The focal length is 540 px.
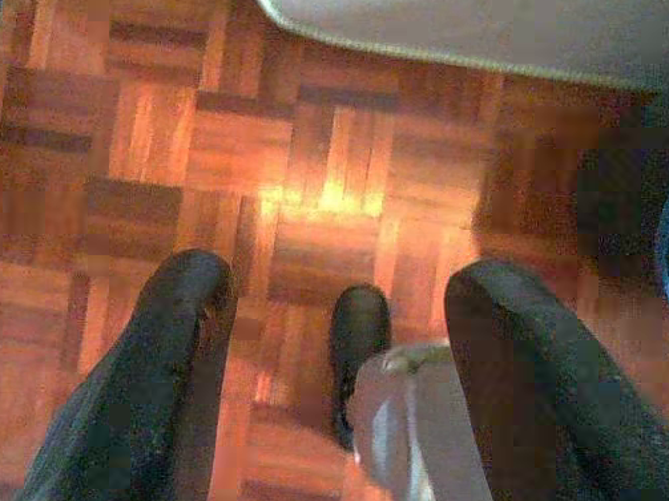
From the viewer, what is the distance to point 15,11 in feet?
2.17

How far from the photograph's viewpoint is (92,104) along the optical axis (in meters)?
0.67

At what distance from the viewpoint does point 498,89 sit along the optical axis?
0.67 m

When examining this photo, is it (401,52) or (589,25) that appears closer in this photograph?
(589,25)

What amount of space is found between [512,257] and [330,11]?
1.191 feet

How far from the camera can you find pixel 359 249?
0.67 meters

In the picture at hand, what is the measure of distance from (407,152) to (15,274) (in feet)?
1.70

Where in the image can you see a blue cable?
(665, 243)

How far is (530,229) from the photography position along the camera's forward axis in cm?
68.2

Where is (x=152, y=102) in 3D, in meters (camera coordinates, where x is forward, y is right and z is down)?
(0.668, -0.230, -0.186)

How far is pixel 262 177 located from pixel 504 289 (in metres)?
0.60

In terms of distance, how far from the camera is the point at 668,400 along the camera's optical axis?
0.69 metres

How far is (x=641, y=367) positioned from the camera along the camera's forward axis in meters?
0.69

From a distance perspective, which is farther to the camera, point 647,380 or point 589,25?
point 647,380

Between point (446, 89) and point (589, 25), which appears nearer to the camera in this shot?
point (589, 25)

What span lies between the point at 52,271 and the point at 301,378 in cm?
34.2

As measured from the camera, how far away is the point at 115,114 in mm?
667

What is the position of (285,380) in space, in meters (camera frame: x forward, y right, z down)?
(0.670, -0.062, 0.162)
